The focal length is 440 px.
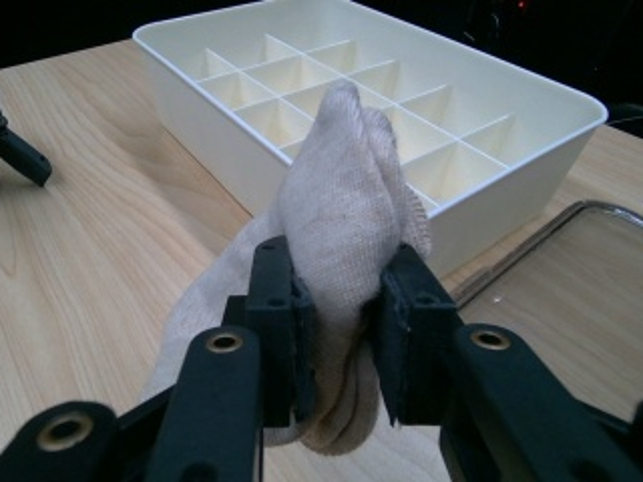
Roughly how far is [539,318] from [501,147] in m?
0.133

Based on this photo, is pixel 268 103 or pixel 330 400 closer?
pixel 330 400

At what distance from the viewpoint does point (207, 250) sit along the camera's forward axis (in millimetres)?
274

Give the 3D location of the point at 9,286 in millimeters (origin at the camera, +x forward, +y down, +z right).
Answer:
(244, 27, -184)

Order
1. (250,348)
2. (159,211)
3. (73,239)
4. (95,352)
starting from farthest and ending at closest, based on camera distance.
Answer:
(159,211) > (73,239) > (95,352) > (250,348)

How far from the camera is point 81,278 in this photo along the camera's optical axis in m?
0.252

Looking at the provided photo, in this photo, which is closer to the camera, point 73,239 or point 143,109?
point 73,239

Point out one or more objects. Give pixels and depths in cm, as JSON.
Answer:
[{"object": "tray", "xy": [511, 167], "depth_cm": 22.1}, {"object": "beige sock", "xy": [348, 215], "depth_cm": 8.5}]

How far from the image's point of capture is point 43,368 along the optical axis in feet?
0.687

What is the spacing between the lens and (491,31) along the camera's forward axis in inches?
62.93

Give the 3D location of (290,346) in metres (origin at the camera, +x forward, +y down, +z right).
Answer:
(0.073, 0.018, -0.005)

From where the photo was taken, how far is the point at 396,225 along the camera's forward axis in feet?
0.290

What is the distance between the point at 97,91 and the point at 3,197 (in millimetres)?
171

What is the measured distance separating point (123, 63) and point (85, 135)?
152mm

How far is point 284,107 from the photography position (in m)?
0.316

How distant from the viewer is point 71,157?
0.338 metres

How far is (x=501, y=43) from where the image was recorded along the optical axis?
1641 mm

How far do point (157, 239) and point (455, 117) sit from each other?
0.802 feet
